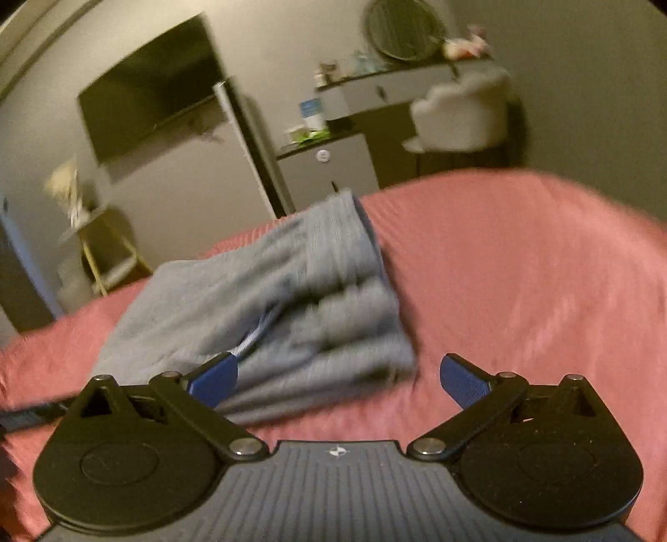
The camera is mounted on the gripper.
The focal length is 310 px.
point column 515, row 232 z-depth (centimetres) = 34
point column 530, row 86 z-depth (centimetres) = 95
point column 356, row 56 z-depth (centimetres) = 130
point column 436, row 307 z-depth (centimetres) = 28
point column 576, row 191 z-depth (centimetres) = 39
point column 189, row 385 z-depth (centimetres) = 9
